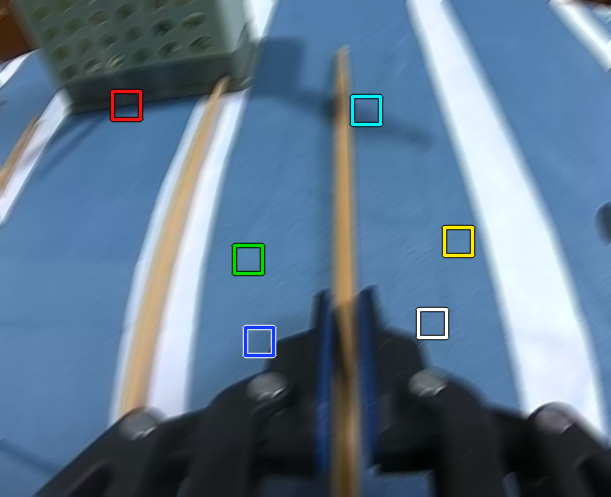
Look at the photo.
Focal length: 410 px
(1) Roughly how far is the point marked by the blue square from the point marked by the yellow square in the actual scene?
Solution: About 3.1 inches
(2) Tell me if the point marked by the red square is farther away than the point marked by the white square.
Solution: Yes
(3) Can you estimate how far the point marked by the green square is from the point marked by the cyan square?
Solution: About 3.8 inches
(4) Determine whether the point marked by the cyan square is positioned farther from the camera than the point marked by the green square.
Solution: Yes
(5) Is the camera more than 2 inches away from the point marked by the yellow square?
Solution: Yes
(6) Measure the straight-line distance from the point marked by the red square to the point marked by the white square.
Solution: About 8.2 inches
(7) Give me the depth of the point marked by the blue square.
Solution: About 5.2 inches
